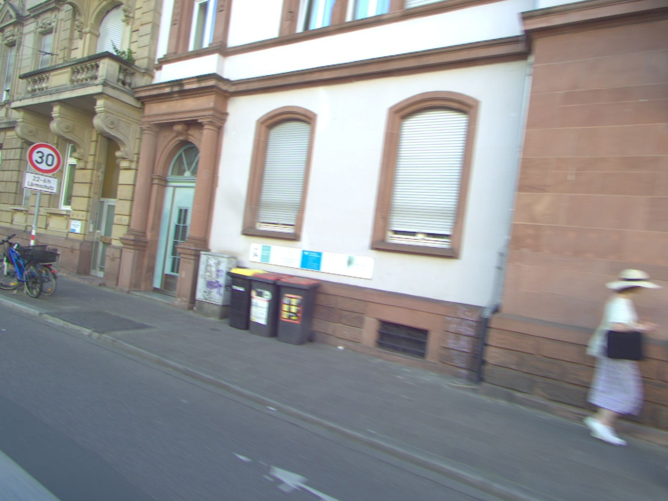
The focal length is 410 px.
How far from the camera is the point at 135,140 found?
415 inches

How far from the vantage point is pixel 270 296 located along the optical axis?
7058 mm

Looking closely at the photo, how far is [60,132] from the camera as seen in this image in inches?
435

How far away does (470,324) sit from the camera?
5.93m

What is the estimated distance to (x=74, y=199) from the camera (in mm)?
11862

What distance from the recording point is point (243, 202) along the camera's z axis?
8.64 metres

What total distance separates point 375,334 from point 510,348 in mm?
2239

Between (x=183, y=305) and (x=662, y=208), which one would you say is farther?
(x=183, y=305)

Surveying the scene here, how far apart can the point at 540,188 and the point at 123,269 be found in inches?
364

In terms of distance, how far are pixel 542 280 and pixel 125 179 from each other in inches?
390

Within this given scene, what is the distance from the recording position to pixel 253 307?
7234mm

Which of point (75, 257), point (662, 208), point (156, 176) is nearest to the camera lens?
point (662, 208)

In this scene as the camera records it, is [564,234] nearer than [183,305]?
Yes

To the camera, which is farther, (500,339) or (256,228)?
(256,228)

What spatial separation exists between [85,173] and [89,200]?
76 cm

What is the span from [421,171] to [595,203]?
8.72ft

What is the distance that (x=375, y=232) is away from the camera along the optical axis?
701 centimetres

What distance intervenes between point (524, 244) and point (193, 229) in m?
6.52

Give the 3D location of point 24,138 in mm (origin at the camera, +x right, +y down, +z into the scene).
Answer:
(-9085, -3167, 12220)

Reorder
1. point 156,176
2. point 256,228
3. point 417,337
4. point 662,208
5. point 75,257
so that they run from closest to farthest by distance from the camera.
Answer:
point 662,208 < point 417,337 < point 256,228 < point 156,176 < point 75,257

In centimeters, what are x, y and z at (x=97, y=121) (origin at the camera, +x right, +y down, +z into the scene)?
(-563, -294, 989)

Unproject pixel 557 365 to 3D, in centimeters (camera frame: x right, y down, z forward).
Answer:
(267, 133, 488)

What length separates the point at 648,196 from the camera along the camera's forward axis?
4685 millimetres
